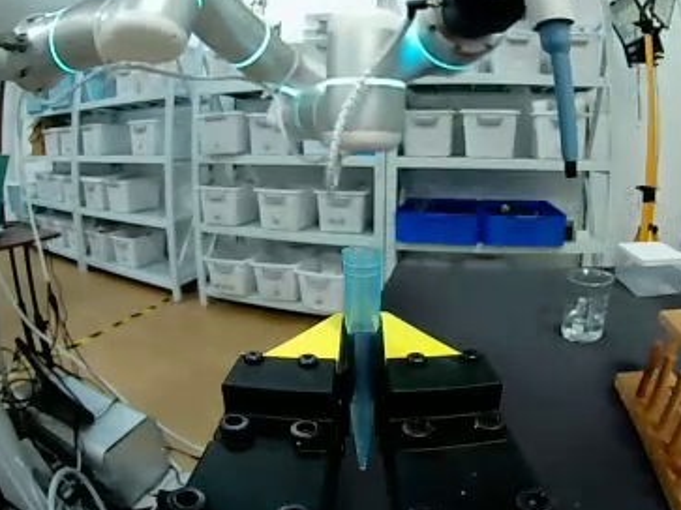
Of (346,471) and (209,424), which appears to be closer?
(346,471)

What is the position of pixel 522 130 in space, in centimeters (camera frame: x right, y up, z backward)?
(99.8, 65.2, -192.5)

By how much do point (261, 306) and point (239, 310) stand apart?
152mm

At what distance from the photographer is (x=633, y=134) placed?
6.218ft

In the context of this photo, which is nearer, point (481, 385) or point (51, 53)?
point (481, 385)

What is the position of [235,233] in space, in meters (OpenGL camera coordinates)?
(-0.613, 0.113, -2.263)

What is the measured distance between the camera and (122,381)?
155.9 cm

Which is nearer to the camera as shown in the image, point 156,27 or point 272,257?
point 156,27

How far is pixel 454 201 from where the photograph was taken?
2318mm

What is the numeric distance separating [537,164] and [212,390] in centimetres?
180.3

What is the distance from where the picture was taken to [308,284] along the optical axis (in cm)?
219.1

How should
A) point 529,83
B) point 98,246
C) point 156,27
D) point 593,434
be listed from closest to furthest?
point 593,434 < point 156,27 < point 529,83 < point 98,246

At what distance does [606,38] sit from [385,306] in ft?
6.182

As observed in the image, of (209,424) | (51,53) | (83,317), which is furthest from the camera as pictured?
(83,317)

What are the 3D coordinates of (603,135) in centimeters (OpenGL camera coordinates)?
(154.4, 63.0, -187.6)

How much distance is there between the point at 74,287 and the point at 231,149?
1726 millimetres

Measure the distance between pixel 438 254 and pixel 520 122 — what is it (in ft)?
2.927

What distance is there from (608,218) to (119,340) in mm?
2639

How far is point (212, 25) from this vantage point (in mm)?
516

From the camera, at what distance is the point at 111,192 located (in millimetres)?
2609

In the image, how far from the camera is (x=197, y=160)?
2.220 meters

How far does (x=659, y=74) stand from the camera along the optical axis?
1.713m

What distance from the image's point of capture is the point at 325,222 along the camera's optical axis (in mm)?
2163
